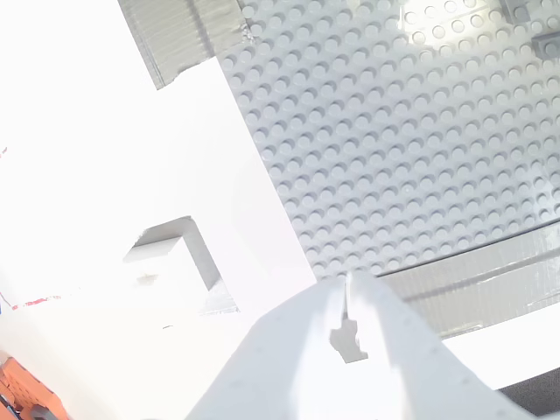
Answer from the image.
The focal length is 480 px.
[INFO] pixel <536, 296> distance to camera (inches): 8.0
[INFO] depth to pixel <222, 130> (inches): 7.7
[INFO] pixel <81, 91> vs pixel <343, 375> closest: pixel <81, 91>
[INFO] lens-to-white brick at pixel <165, 255> distance (inches): 8.2
[INFO] pixel <143, 283> distance from lens (inches): 9.3
